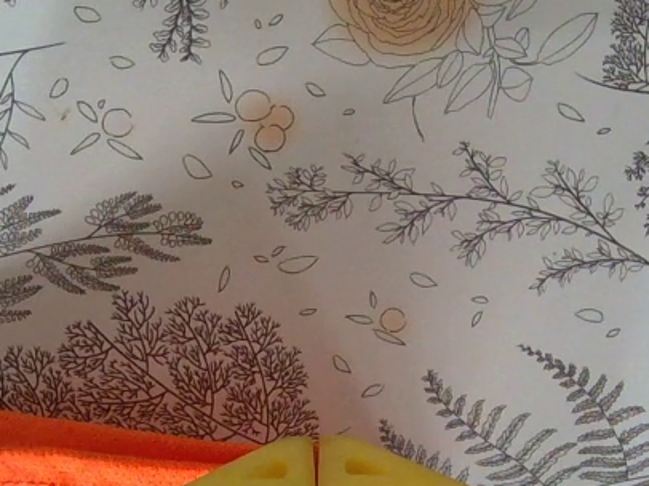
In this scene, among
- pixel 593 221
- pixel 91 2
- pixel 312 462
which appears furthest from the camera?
pixel 593 221

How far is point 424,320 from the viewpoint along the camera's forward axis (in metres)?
0.18

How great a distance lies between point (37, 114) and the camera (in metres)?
0.16

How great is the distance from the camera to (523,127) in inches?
6.96

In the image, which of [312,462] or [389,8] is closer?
[312,462]

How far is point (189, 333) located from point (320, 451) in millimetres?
100

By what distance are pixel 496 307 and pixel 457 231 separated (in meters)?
0.03

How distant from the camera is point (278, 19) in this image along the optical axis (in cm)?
16.7

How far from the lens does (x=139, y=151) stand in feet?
0.55

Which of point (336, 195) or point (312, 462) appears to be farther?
point (336, 195)

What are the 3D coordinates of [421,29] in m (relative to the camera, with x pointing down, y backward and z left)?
(-0.058, -0.170, -0.026)

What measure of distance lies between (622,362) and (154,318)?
0.455 ft

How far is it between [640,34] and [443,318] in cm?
9.8

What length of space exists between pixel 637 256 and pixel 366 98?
9.2 centimetres

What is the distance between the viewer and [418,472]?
0.08 metres

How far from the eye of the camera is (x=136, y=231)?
17.1cm

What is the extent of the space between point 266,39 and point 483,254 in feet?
0.28

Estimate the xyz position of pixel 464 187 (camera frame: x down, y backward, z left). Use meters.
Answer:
(-0.016, -0.177, -0.039)

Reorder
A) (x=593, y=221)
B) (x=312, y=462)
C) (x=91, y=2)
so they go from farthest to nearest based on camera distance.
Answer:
(x=593, y=221)
(x=91, y=2)
(x=312, y=462)

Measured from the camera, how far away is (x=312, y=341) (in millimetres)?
180

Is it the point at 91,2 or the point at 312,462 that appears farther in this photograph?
the point at 91,2

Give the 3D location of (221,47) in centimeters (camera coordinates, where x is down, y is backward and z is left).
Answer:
(-5.3, -16.6, 2.8)

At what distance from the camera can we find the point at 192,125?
168 millimetres
